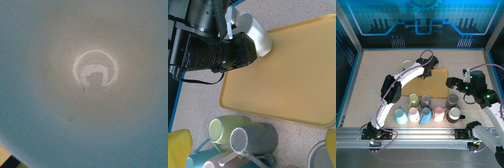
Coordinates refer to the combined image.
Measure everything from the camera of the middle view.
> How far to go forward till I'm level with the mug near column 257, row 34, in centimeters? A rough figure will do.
30 centimeters.
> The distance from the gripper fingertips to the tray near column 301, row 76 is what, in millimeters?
279 millimeters.
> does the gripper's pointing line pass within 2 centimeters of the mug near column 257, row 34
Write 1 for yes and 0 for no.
0
